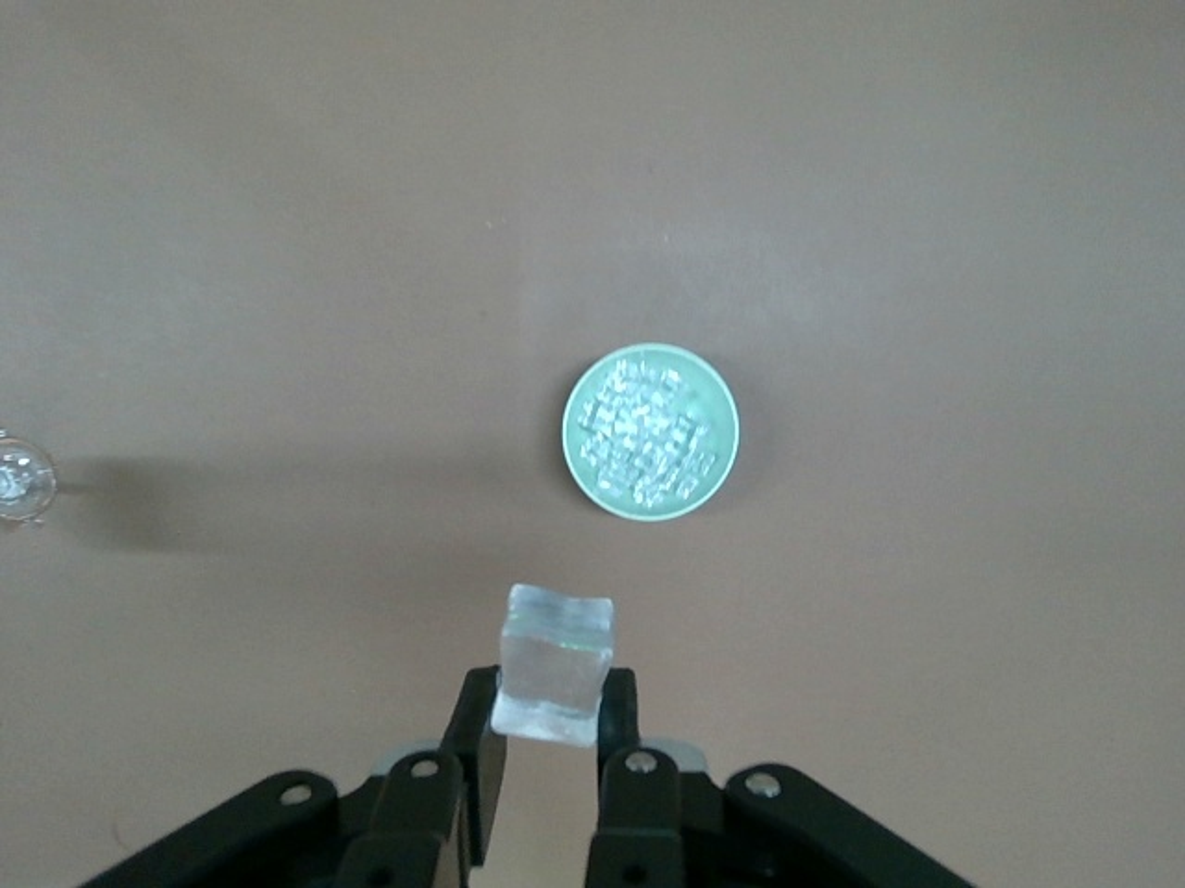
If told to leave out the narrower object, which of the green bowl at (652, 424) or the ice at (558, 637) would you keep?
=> the green bowl
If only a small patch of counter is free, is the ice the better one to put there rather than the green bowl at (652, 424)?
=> yes
